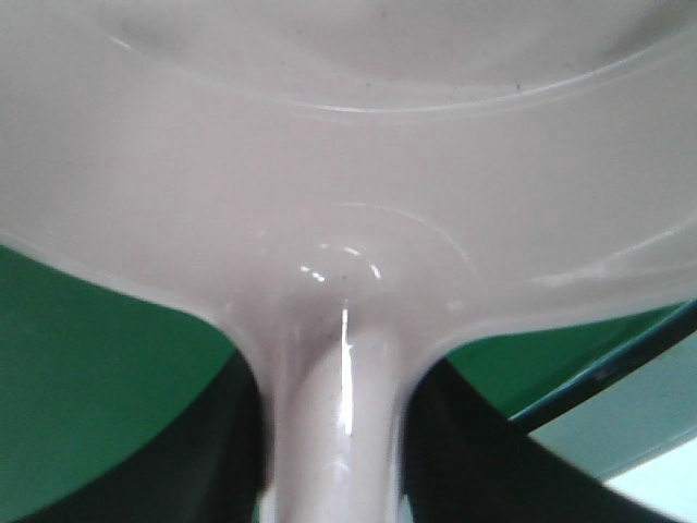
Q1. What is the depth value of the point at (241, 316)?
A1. 0.119 metres, roughly.

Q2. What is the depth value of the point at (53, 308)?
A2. 0.224 metres, roughly.

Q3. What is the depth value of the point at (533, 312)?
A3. 0.146 metres, roughly.

